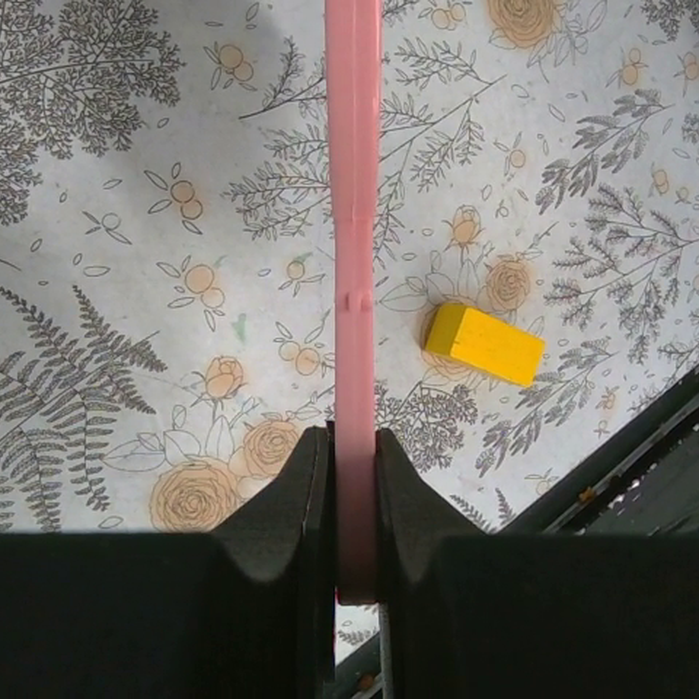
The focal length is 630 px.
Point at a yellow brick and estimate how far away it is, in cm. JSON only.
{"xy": [471, 338], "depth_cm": 29.4}
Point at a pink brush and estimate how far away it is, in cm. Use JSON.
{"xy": [354, 153], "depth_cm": 11.3}
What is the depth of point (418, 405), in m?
0.316
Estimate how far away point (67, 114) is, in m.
0.244
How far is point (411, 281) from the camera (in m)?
0.308
